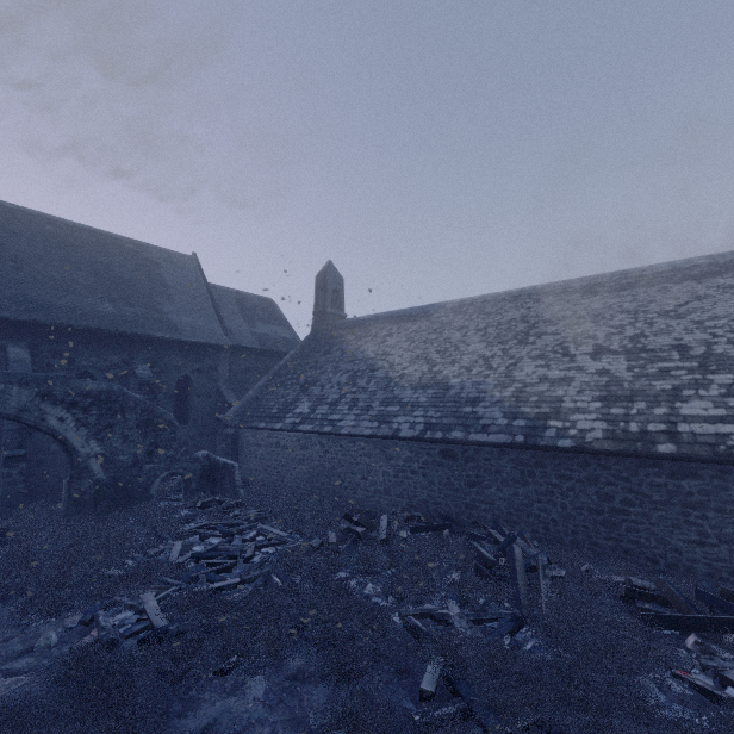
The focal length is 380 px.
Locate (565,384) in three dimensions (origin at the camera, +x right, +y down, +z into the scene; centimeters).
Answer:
(591, 51, 1132)

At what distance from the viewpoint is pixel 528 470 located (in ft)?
34.0

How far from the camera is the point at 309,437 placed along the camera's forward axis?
15.8 m

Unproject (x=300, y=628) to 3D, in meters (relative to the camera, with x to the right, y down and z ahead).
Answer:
(-1.11, 4.38, 6.47)

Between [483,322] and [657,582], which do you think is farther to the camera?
[483,322]

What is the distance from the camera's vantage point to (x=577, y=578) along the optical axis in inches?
303

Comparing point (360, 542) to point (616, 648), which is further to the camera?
point (360, 542)

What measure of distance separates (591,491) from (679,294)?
26.0ft

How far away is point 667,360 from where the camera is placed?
10420 millimetres

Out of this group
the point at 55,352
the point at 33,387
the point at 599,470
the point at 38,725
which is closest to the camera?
the point at 38,725

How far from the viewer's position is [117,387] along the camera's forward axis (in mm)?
13376

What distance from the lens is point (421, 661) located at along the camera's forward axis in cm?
563

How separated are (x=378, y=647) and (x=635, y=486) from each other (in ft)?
22.9

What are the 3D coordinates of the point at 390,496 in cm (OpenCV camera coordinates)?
(80, 442, 1310)

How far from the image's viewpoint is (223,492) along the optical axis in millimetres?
14960

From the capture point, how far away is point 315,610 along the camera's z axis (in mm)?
6619

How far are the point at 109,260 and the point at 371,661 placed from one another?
2178 cm

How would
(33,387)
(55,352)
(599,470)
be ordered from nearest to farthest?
(599,470), (33,387), (55,352)

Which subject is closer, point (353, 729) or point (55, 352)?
point (353, 729)

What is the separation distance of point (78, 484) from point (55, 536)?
217 centimetres

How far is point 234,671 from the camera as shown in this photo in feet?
18.7

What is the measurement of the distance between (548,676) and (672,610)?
3.44 m

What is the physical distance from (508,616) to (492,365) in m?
8.31
